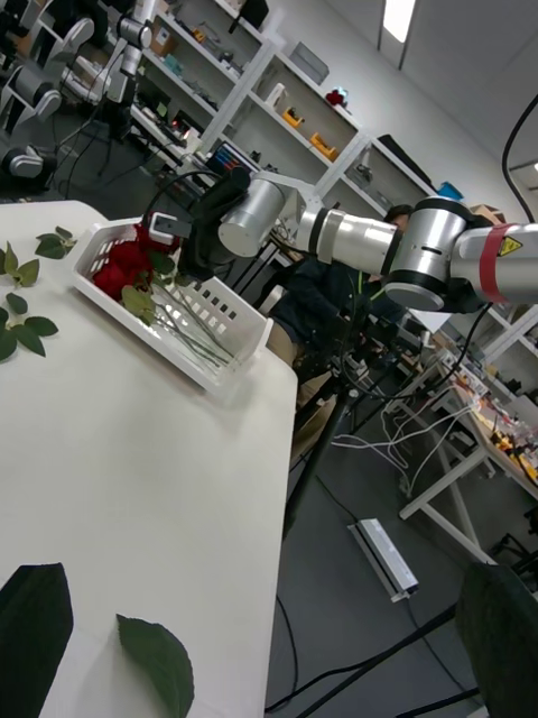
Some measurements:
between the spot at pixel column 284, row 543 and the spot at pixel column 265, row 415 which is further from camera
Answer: spot at pixel column 284, row 543
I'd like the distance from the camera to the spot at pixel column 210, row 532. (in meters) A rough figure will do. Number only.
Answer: 0.6
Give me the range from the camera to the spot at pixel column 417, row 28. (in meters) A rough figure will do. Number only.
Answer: 4.6
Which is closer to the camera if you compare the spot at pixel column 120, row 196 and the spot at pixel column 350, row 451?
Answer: spot at pixel column 350, row 451
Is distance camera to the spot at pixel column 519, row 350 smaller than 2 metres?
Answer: No.
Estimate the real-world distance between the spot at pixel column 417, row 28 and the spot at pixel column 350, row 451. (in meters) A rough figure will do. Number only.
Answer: 4.5
